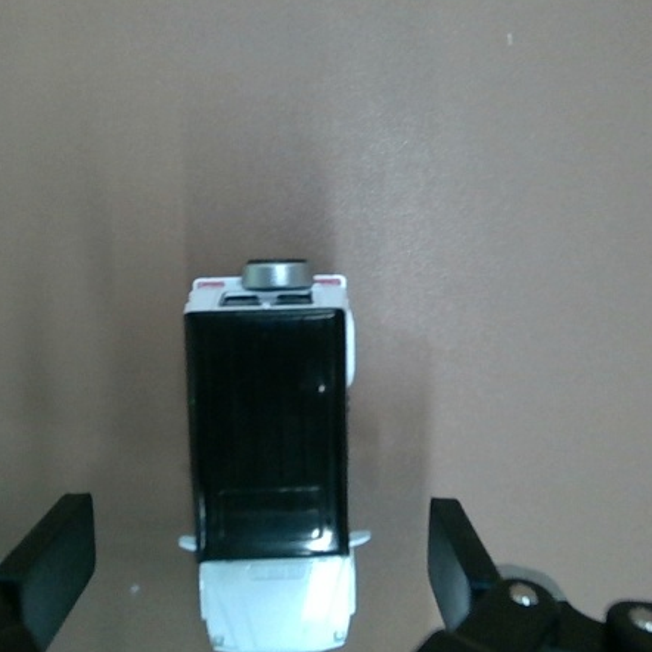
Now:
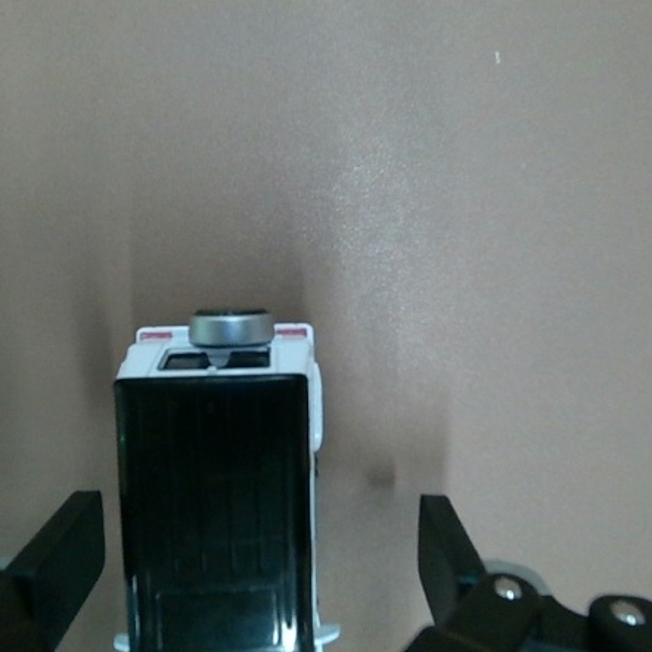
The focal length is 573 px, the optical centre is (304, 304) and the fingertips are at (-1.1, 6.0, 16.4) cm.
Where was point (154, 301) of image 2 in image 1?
[205, 257]
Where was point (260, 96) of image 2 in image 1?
[297, 76]
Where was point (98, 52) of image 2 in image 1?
[156, 38]
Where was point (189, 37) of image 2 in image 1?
[235, 25]
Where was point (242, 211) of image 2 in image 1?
[282, 179]
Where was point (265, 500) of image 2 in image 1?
[309, 415]
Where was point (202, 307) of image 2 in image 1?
[252, 258]
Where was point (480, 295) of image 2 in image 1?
[491, 255]
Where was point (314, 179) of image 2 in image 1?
[346, 150]
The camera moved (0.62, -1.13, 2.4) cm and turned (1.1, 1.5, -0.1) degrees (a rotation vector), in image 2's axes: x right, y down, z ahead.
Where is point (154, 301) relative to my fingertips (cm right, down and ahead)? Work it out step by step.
Match in image 1: (205, 257)
Lens distortion: small
With the camera's turn undone = (205, 257) rotated by (-1.1, -1.5, 0.1) degrees = (190, 268)
Disparity in x = 190 - 154 = 36 px
Pixels from centre = 190 - 304 = -114 px
Depth = (focal length × move right - pixels from centre × move ahead) / disparity = (573 × 0.62 - (-114) × 2.4) / 36 = (355.26 - (-273.6)) / 36 = 628.86 / 36 = 17.5 cm
Right of the camera = (x - centre x) × depth / focal length = (154 - 304) × 17.5 / 573 = -4.6 cm
Down from the camera = (y - centre y) × depth / focal length = (301 - 304) × 17.5 / 573 = -0.1 cm
Offset = (right, down, depth) - fingertips = (-4.6, -0.1, 17.5) - (-1.1, 6.0, 16.4) = (-3.5, -6.1, 1.1) cm
Between the fingers? no
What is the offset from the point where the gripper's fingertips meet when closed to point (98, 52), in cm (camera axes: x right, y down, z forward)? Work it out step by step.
Match in image 1: (156, 38)
Lens distortion: small
With the camera's turn undone = (156, 38) rotated by (-1.1, -1.5, 0.1) degrees = (142, 49)
Disparity in x = 142 - 98 = 44 px
Pixels from centre = 142 - 304 = -162 px
Depth = (focal length × move right - pixels from centre × move ahead) / disparity = (573 × 0.62 - (-162) × 2.4) / 44 = (355.26 - (-388.8)) / 44 = 744.06 / 44 = 16.9 cm
Right of the camera = (x - centre x) × depth / focal length = (98 - 304) × 16.9 / 573 = -6.1 cm
Down from the camera = (y - centre y) × depth / focal length = (52 - 304) × 16.9 / 573 = -7.4 cm
Offset = (right, down, depth) - fingertips = (-6.1, -7.4, 16.9) - (-1.1, 6.0, 16.4) = (-5.0, -13.4, 0.5) cm
Between the fingers? no
